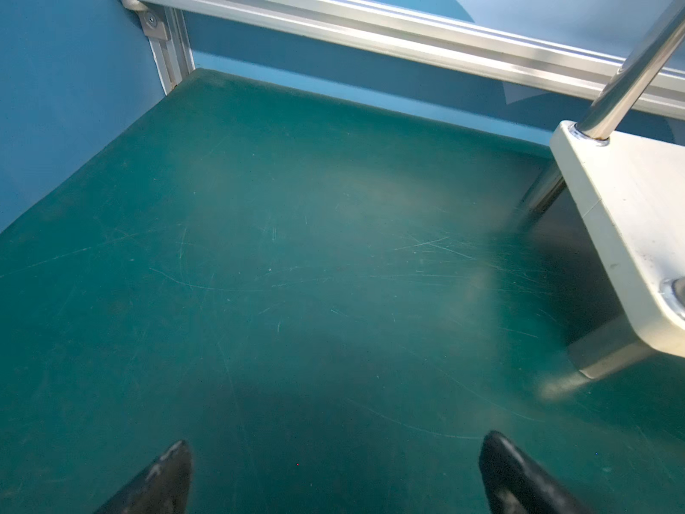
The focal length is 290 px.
The depth at point (429, 482) is 5 inches.
The Euclidean distance from point (621, 449) to point (267, 450) measures 8 inches.
A straight line from point (513, 97) to point (504, 260) would be 8 inches long.
From the look of it, point (267, 450) is 5 inches from the camera.
